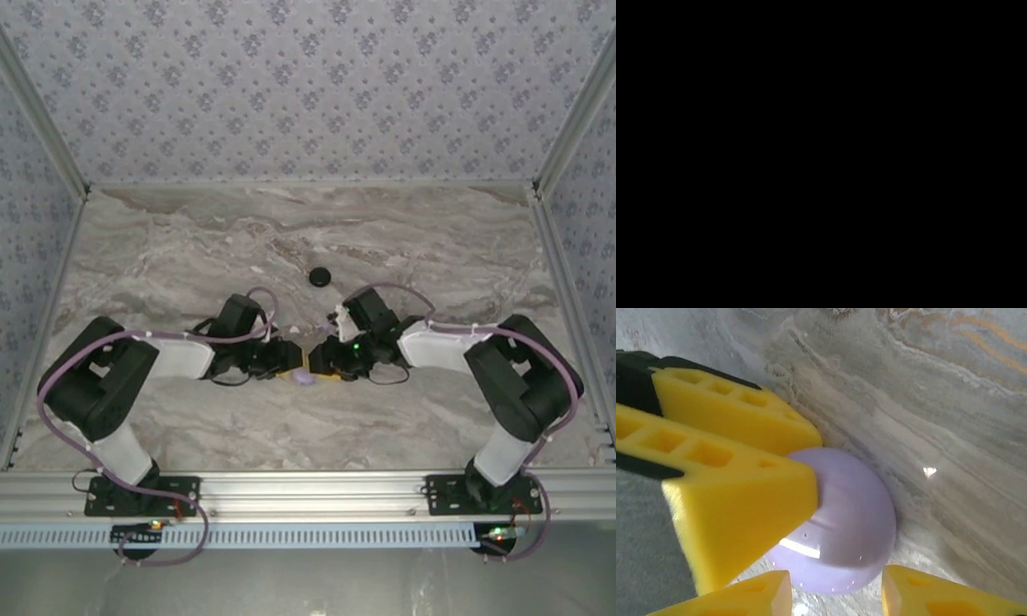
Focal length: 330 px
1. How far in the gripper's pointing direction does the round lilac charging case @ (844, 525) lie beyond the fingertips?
1.0 centimeters
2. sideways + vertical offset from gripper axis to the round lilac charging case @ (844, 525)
right 0.3 centimeters and up 1.2 centimeters
